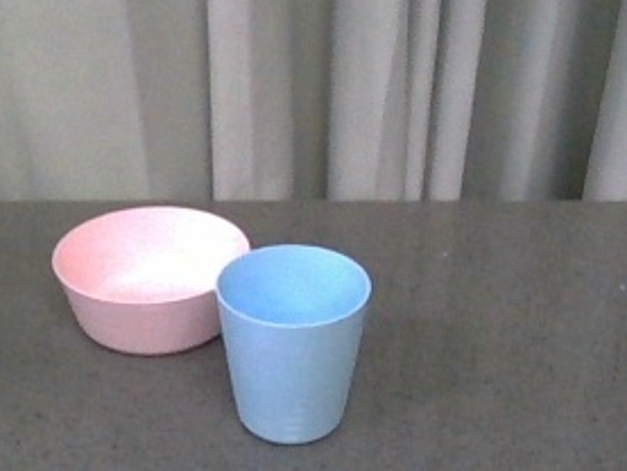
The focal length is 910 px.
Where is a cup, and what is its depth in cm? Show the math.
Location: (290, 300)
Edges: (294, 245), (294, 442)
Apparent size = 442 - 245 = 197 px
True size ≈ 10.3 cm
Distance from the camera = focal length × true size / apparent size = 910 × 10.3 / 197 = 47.6 cm
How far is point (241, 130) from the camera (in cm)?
68.3
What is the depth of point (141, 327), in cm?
51.8
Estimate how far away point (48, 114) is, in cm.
69.2
